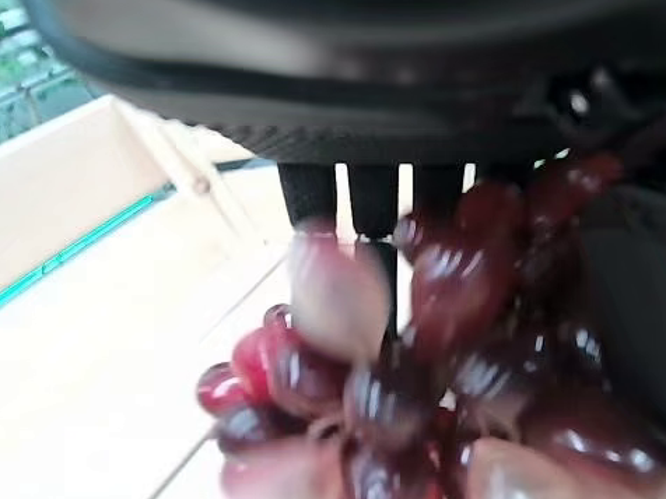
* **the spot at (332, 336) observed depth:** 9 cm
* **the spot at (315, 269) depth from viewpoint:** 9 cm
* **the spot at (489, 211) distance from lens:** 9 cm
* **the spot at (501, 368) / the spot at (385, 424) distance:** 3 cm
